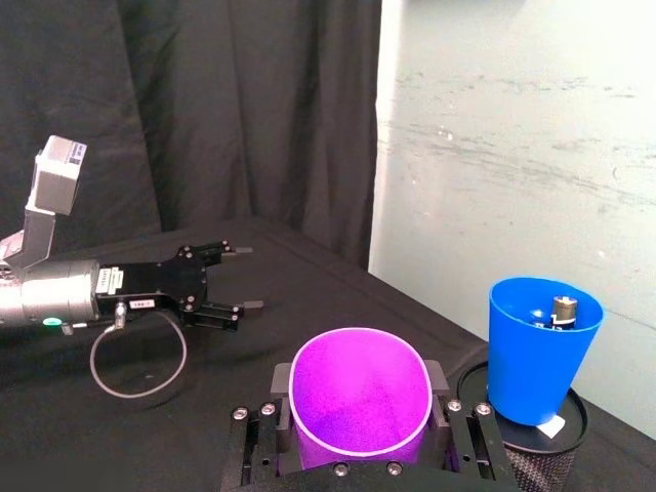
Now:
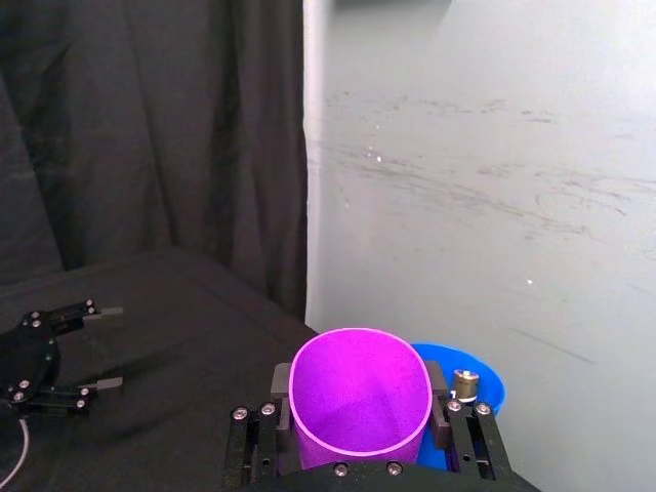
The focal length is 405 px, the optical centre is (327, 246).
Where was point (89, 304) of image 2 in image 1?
[225, 244]
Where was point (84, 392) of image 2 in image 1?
[235, 309]
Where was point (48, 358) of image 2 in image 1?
[204, 281]
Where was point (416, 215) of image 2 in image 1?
[486, 191]
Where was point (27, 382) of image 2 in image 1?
[192, 298]
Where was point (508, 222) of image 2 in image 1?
[582, 196]
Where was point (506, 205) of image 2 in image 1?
[581, 179]
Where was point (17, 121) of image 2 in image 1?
[135, 96]
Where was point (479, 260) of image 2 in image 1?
[548, 233]
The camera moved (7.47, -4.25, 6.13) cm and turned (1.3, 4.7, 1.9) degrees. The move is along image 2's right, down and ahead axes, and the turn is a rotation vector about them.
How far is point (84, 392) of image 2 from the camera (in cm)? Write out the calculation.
In image 1: (235, 309)
Lens distortion: small
With the camera's turn undone = (235, 309) rotated by (-1.3, -4.7, -1.9) degrees = (201, 324)
Shift in x = 201 - 84 = 117 px
Pixels from centre = 201 - 327 = -126 px
Depth = (focal length · move right - pixels from centre · move ahead) / shift = (405 · 7.47 - (-126) · 6.13) / 117 = (3025.35 - (-772.38)) / 117 = 3797.73 / 117 = 32.5 cm
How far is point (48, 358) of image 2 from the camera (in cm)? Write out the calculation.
In image 1: (204, 281)
Lens distortion: small
With the camera's turn undone = (204, 281) rotated by (-1.3, -4.7, -1.9) degrees = (168, 296)
Shift in x = 168 - 48 = 120 px
Pixels from centre = 168 - 327 = -159 px
Depth = (focal length · move right - pixels from centre · move ahead) / shift = (405 · 7.47 - (-159) · 6.13) / 120 = (3025.35 - (-974.67)) / 120 = 4000.02 / 120 = 33.3 cm
